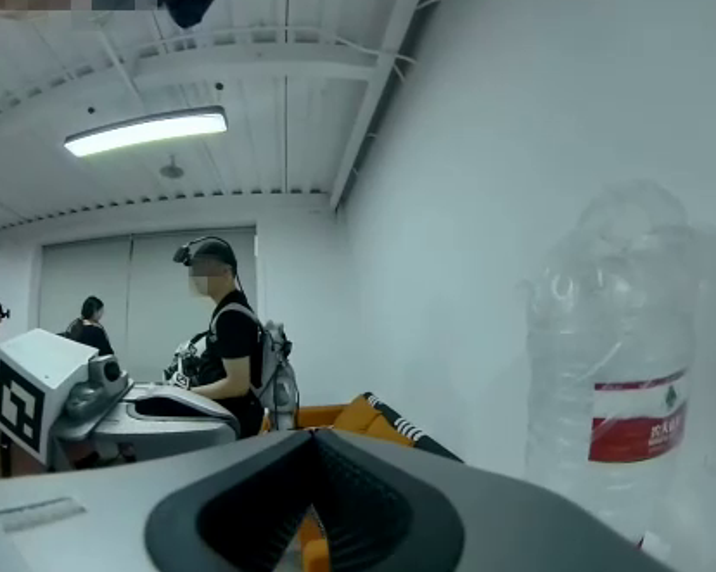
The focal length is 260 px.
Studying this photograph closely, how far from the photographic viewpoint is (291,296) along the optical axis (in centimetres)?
281.3

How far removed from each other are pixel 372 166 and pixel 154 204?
265.4 cm

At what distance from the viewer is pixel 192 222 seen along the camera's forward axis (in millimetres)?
2697

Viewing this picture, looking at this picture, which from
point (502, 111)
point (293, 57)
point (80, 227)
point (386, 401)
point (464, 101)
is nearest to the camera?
point (502, 111)

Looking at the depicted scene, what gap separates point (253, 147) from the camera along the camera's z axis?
209.4cm

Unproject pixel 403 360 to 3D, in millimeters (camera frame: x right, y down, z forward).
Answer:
(293, 461, 1603)

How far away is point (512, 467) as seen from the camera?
0.712 m

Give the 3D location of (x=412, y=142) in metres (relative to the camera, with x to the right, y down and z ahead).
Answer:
(0.327, -0.817, 1.410)

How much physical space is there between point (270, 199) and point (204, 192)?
31.27 inches

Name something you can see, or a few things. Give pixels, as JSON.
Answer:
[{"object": "bottle", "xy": [623, 381]}]

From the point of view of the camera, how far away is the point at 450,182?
1.109m

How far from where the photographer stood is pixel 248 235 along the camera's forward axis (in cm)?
301.7

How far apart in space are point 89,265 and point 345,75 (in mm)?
3794

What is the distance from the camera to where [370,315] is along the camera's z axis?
2.211 meters

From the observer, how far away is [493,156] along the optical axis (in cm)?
83.9

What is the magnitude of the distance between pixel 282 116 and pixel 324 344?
7.251 feet

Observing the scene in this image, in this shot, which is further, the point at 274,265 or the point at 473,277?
the point at 274,265
